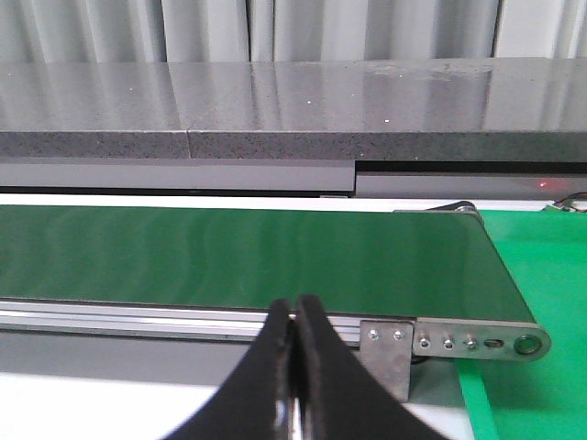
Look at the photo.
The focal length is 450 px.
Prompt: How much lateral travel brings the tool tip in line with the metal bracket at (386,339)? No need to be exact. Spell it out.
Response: right by fifty-eight millimetres

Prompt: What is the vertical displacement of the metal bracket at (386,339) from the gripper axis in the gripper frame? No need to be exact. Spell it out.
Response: down by one hundred twelve millimetres

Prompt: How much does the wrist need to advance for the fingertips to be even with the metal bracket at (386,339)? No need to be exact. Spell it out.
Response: one hundred forty-nine millimetres

